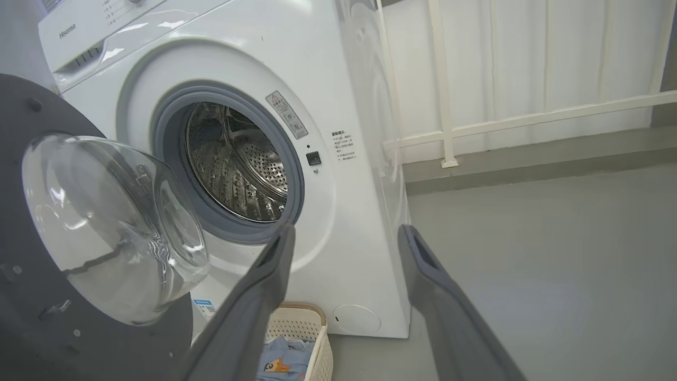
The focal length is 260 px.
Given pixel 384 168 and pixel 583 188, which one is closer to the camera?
pixel 384 168

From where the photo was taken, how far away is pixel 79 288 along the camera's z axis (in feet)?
0.769

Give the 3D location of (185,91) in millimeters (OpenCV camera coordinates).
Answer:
(-258, -167, 440)

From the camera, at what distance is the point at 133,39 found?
41.1 cm

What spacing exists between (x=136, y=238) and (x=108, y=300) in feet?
0.226

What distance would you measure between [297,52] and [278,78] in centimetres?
5.1

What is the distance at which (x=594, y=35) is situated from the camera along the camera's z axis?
0.866 metres

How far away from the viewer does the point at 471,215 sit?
0.940 meters

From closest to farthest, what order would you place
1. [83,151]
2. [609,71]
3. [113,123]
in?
[83,151], [113,123], [609,71]

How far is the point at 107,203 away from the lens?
284mm

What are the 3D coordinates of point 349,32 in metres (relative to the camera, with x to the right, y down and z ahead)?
(0.018, -0.227, 0.372)

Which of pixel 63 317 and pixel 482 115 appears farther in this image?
pixel 482 115

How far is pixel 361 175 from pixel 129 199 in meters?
0.311

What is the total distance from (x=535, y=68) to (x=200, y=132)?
1197 millimetres

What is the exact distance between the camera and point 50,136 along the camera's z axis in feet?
0.919

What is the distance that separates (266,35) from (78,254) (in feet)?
1.095

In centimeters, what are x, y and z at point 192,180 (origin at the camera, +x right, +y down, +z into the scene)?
(-33.0, -2.1, 59.4)

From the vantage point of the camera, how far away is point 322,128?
392 millimetres

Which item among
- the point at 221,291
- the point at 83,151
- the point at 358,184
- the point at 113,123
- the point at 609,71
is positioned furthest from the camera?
the point at 609,71

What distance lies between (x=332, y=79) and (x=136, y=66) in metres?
0.349

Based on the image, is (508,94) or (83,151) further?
(508,94)

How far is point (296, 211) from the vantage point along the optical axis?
0.497 m

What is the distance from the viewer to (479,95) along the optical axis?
107.1 centimetres
